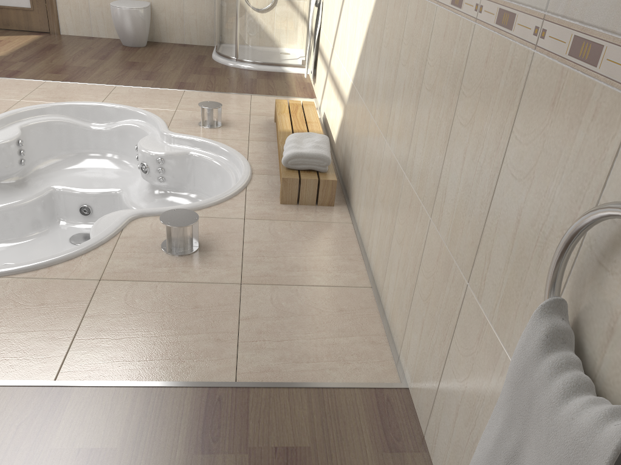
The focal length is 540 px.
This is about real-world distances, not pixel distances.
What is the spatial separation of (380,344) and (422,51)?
920 mm

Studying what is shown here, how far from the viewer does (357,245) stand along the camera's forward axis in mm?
2296

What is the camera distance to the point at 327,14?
377 centimetres

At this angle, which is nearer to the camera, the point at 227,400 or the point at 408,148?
the point at 227,400

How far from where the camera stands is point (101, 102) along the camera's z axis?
358cm

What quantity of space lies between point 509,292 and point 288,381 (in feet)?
2.58

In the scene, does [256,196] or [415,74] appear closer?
[415,74]

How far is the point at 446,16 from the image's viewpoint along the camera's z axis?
1396 millimetres

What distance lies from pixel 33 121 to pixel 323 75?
1932 millimetres

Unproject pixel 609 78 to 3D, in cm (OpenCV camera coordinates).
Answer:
(41, -21, 75)

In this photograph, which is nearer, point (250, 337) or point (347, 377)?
point (347, 377)

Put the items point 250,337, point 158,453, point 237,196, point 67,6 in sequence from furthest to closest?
point 67,6
point 237,196
point 250,337
point 158,453

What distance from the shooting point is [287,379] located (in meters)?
1.58

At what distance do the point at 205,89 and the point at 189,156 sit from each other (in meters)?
1.18

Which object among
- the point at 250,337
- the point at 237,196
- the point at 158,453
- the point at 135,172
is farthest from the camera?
the point at 135,172

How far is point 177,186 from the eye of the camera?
3.24m

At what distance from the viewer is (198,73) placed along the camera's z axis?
15.0ft

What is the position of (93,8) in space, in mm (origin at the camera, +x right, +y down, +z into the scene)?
(-2126, -2198, 5289)

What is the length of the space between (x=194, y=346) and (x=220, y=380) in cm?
17

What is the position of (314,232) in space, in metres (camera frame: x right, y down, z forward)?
(0.02, 0.00, 2.36)

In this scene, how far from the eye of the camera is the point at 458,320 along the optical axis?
1244mm

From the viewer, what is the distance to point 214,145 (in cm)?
312

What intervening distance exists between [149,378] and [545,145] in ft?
3.95
